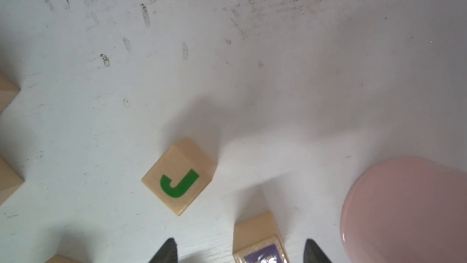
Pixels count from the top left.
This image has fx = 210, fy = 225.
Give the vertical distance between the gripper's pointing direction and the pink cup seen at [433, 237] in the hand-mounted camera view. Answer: Up 1.1 centimetres.
